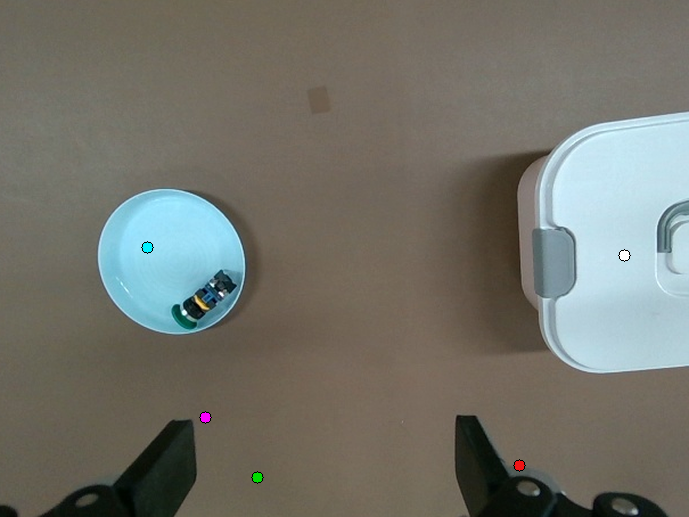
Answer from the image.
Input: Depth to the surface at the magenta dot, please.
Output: 61.4 cm
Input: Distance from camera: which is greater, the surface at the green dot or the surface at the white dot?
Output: The surface at the green dot
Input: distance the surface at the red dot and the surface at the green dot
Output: 37.0 cm
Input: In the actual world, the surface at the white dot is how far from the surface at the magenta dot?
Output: 54.8 cm
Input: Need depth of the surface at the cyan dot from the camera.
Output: 57.1 cm
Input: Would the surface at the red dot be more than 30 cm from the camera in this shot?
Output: Yes
